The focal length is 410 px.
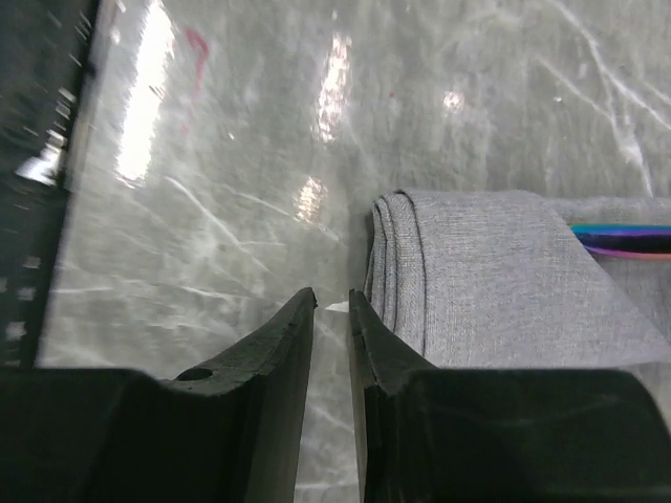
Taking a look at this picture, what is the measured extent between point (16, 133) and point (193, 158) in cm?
5.9

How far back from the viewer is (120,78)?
6.00 inches

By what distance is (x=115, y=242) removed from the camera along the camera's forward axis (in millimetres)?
154

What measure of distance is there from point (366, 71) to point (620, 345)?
178mm

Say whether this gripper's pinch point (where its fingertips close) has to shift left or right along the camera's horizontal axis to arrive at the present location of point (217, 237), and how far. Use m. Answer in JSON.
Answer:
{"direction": "left", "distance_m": 0.045}

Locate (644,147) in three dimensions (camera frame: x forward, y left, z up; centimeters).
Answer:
(23.2, -17.1, 5.8)

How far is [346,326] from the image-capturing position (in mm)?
183

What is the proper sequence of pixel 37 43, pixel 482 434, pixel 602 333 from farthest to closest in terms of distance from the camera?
pixel 602 333 → pixel 37 43 → pixel 482 434

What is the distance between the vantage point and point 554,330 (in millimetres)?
183

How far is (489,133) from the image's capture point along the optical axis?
0.658ft

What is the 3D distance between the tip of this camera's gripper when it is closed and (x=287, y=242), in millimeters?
37

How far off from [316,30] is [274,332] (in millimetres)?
134

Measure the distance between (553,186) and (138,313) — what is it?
0.205 m

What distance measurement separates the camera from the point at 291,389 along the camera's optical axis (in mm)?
95

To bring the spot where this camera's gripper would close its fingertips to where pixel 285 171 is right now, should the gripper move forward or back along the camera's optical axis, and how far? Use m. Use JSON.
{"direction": "forward", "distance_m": 0.023}

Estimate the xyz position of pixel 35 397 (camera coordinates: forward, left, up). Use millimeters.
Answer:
(33, 25, -12)

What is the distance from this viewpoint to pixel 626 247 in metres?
0.194

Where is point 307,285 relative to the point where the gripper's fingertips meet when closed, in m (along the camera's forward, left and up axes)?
(0.028, 0.010, 0.003)

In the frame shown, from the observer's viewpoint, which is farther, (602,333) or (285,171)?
(602,333)

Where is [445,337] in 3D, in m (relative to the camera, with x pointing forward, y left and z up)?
(0.165, -0.041, -0.036)

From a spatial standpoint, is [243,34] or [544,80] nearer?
[243,34]

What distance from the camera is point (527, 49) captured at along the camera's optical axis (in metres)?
0.206

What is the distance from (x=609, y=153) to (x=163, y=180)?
22.7 cm

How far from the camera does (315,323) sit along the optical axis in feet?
0.586

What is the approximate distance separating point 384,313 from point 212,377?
9.4cm

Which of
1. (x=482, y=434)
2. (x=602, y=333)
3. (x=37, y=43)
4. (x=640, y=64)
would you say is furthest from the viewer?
(x=640, y=64)

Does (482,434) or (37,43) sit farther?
(37,43)
